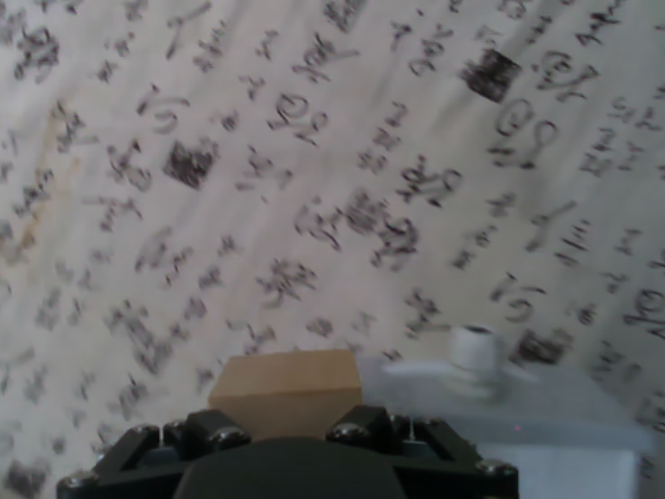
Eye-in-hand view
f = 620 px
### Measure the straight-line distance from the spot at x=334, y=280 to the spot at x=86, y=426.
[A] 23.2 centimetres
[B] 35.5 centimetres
A

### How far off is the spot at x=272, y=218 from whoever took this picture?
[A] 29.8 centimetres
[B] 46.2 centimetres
B

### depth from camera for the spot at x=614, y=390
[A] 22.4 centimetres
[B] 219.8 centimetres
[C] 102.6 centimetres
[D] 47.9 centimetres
D

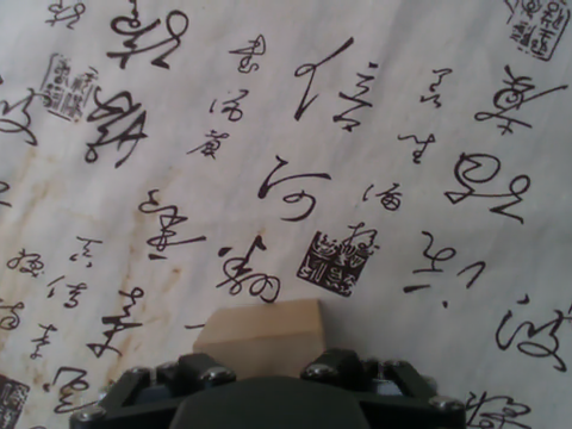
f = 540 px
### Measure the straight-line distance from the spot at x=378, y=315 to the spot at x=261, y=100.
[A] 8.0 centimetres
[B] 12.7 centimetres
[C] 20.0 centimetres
B

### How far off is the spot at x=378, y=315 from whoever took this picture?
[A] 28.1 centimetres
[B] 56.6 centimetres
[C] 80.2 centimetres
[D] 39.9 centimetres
A

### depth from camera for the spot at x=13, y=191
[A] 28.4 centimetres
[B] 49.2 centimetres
A

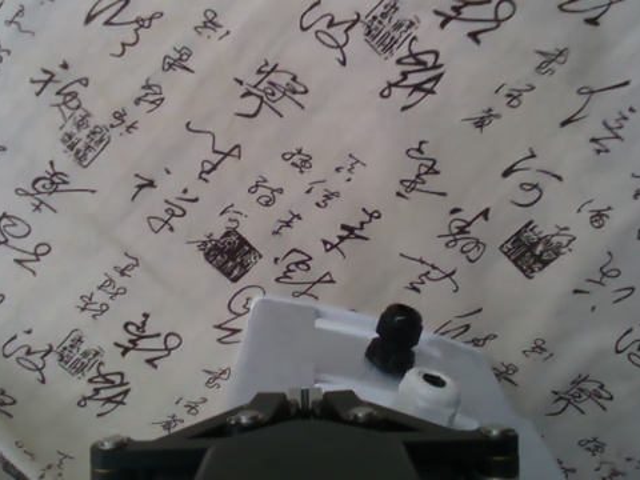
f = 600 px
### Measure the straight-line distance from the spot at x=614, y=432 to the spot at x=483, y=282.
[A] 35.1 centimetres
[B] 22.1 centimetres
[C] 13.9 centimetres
C

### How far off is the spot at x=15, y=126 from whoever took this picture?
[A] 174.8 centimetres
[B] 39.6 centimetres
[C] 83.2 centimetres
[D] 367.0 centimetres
B

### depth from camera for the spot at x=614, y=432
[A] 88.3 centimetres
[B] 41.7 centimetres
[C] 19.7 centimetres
B

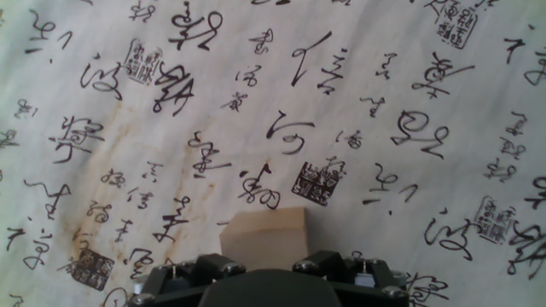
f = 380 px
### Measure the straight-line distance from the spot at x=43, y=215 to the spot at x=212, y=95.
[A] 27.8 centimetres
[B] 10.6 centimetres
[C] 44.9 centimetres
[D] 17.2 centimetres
D

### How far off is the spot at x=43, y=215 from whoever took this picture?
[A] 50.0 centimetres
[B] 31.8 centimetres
B

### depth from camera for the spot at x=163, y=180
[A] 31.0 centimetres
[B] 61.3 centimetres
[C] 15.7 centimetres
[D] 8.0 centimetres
A

